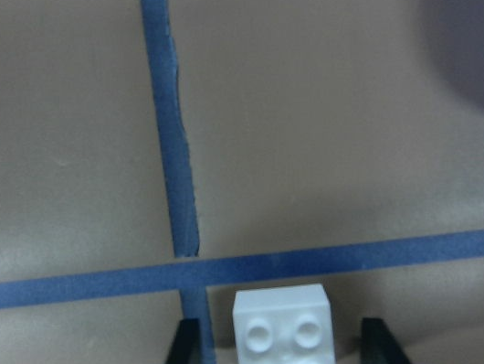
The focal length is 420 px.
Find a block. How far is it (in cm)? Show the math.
Position in the image: (282, 325)
Edge pixels: (236, 347), (333, 339)
Apparent size = √((333 − 236)² + (347 − 339)²) = 97 px
Actual size ≈ 3.4 cm
Distance from the camera = focal length × actual size ÷ apparent size = 420 × 3.4 ÷ 97 = 14.7 cm
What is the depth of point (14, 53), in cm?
16.5
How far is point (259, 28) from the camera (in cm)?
15.9
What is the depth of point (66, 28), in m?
0.163
